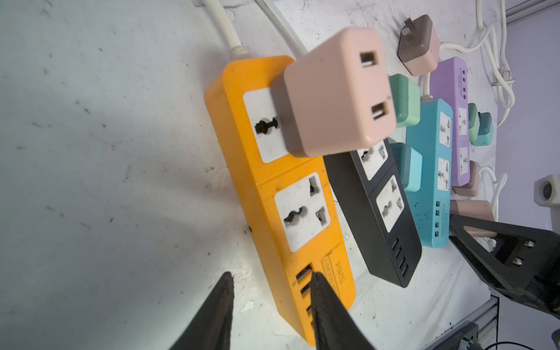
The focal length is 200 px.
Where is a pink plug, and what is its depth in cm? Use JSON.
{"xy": [339, 90], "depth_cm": 7.1}
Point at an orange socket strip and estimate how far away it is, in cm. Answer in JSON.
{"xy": [273, 181], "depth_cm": 10.3}
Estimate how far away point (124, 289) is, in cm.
9.5
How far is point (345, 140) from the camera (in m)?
0.08
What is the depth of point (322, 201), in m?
0.12
